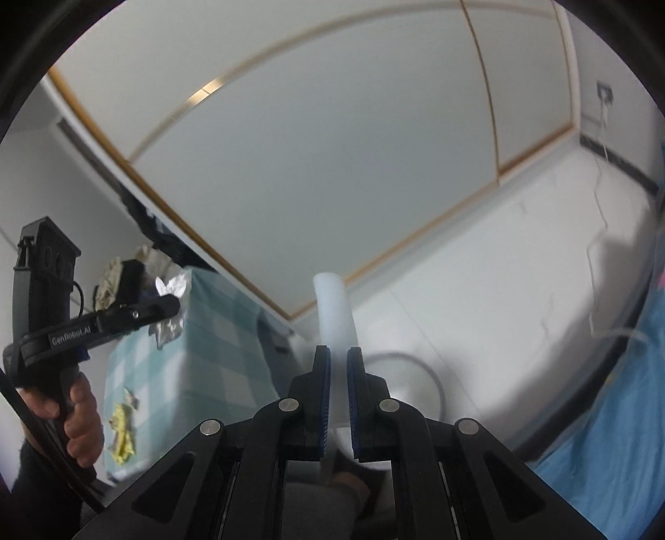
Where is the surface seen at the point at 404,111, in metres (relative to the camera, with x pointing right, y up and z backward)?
(0.128, 0.349, -0.410)

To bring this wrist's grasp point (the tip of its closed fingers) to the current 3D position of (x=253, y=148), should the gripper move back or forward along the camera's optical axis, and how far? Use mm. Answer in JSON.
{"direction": "forward", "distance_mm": 236}

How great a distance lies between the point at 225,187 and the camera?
1.282 ft

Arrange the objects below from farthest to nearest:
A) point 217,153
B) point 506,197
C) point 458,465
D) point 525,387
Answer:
point 506,197 → point 525,387 → point 217,153 → point 458,465

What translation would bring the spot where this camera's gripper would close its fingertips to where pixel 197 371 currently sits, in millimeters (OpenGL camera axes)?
(-227, -97, -219)

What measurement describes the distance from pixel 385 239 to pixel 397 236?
0.04 meters

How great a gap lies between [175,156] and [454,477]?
0.48 metres

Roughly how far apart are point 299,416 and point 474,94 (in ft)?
2.27

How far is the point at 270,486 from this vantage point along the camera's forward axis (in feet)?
0.15

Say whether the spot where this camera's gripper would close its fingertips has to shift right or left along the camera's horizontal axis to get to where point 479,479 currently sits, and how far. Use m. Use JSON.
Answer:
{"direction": "right", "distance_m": 0.035}

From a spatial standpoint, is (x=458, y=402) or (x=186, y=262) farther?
(x=186, y=262)

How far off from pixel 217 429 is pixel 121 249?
2.47m

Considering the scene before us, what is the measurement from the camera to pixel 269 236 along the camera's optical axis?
0.50 metres

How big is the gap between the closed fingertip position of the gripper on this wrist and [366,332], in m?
0.61

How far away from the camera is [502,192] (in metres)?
0.68

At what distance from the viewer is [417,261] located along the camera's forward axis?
74.3 centimetres

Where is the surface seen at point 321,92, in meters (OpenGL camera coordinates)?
(-0.030, 0.327, -0.337)

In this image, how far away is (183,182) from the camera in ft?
1.14

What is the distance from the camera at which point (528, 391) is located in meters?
0.45

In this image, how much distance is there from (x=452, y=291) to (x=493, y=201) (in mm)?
346

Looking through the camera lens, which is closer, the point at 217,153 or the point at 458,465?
the point at 458,465

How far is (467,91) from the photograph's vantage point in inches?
16.02

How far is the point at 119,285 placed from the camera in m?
1.08

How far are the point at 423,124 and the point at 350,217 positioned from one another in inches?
10.55

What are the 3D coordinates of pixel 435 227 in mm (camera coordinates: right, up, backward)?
(269, 167, -667)

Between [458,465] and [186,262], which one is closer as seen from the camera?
[458,465]

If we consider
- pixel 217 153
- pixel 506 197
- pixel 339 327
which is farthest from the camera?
pixel 506 197
